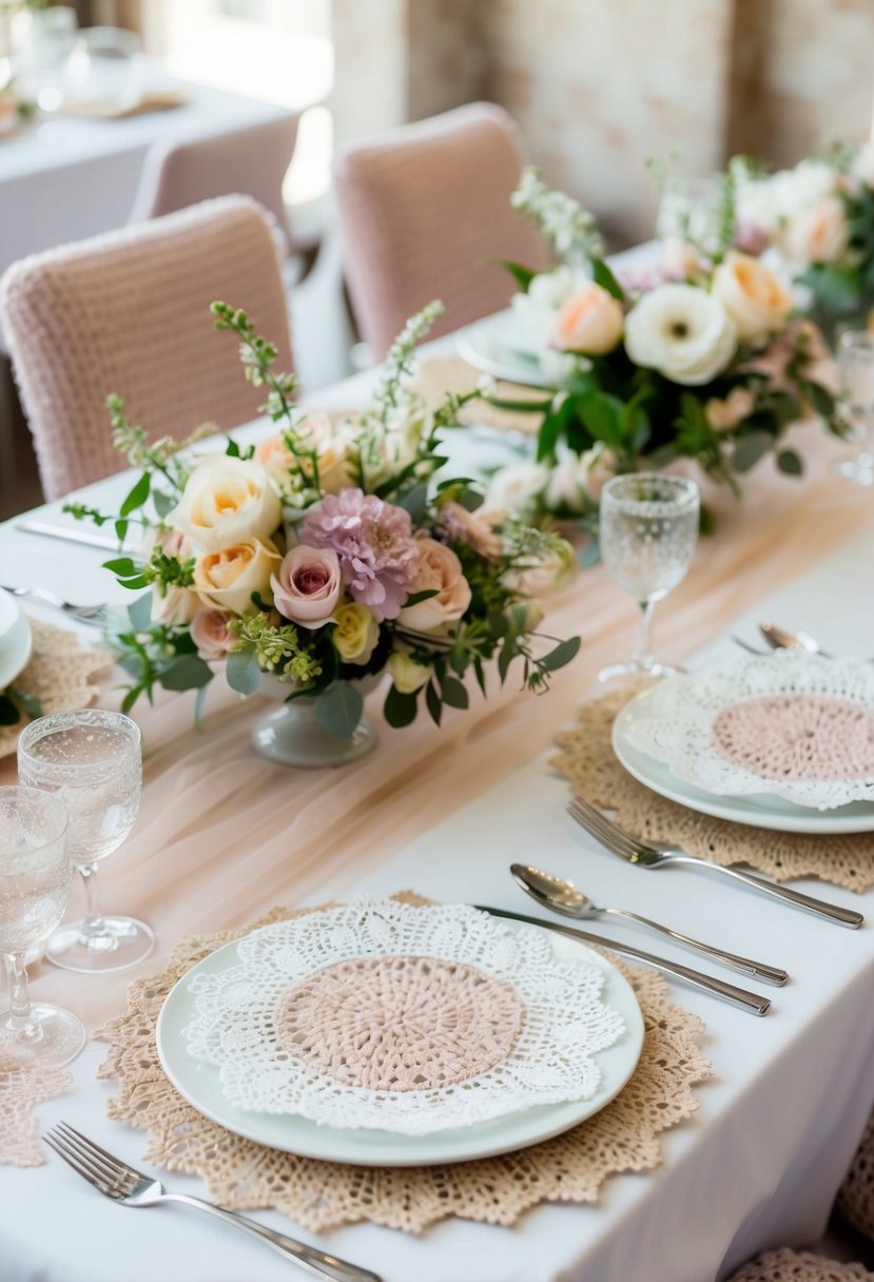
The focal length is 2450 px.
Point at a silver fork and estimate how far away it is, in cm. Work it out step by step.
Location: (673, 855)
Edge pixels: (568, 809), (860, 921)
Span in pixels = √((860 − 568)² + (921 − 809)²) = 313 px
Physical span ≈ 20.0 cm
Depth = focal length × physical span ÷ span in pixels = 2450 × 20.0 ÷ 313 = 156.5 cm
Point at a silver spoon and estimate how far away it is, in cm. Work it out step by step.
Location: (589, 910)
Edge pixels: (510, 870), (784, 979)
Span in pixels = √((784 − 510)² + (979 − 870)²) = 295 px
Physical span ≈ 18.1 cm
Depth = focal length × physical span ÷ span in pixels = 2450 × 18.1 ÷ 295 = 150.3 cm
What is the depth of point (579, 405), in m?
2.043
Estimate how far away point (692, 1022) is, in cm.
139.2
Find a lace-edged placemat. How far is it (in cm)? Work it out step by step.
Location: (400, 1185)
Edge pixels: (108, 1108), (693, 1113)
Span in pixels = √((693 − 108)² + (1113 − 1108)²) = 585 px
Physical span ≈ 30.9 cm
Depth = focal length × physical span ÷ span in pixels = 2450 × 30.9 ÷ 585 = 129.4 cm
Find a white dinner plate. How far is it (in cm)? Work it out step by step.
Location: (384, 1141)
Edge pixels: (179, 1091), (629, 1075)
Span in pixels = √((629 − 179)² + (1091 − 1075)²) = 450 px
Physical span ≈ 23.8 cm
Depth = focal length × physical span ÷ span in pixels = 2450 × 23.8 ÷ 450 = 129.6 cm
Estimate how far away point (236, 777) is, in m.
1.666
